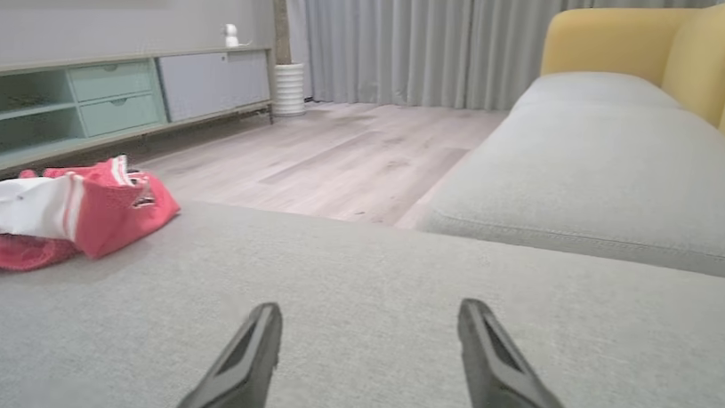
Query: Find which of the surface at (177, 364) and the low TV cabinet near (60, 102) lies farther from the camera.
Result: the low TV cabinet near (60, 102)
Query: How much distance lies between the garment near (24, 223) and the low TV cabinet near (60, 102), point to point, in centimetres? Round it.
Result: 197 centimetres
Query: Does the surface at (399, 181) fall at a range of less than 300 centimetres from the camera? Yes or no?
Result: yes
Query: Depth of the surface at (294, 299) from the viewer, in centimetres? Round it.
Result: 32 centimetres
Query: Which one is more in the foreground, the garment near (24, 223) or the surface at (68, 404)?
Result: the surface at (68, 404)
